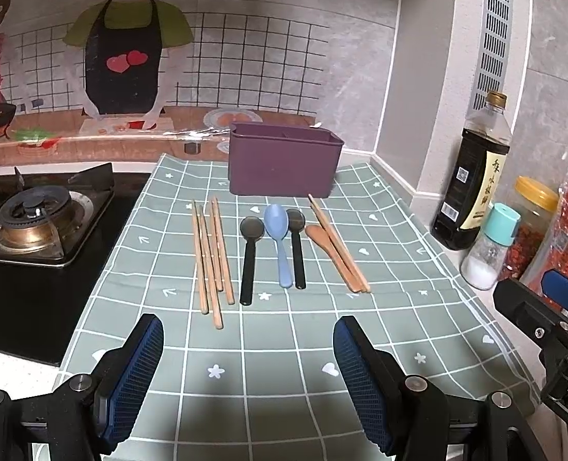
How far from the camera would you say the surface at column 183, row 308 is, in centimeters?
29.7 centimeters

